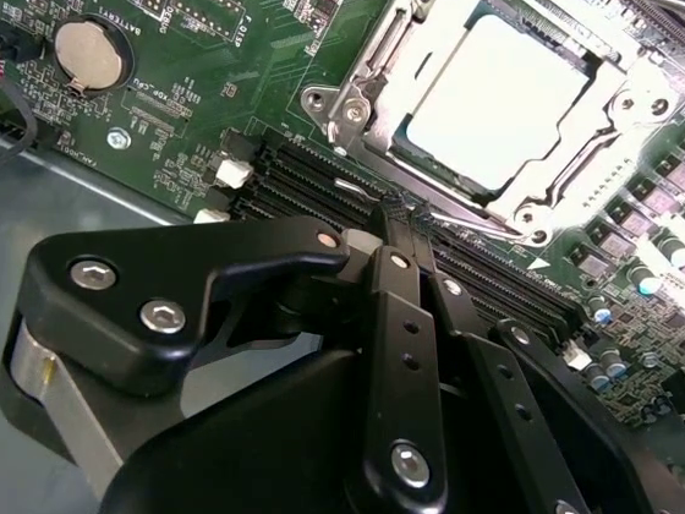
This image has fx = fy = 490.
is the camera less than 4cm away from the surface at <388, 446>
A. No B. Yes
A
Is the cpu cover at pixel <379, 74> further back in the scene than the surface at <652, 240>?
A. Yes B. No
B
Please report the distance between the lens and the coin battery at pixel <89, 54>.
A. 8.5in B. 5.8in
B
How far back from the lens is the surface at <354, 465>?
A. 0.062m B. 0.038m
A
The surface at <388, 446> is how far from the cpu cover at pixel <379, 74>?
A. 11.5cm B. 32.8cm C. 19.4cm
A
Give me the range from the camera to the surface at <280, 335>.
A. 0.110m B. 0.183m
A
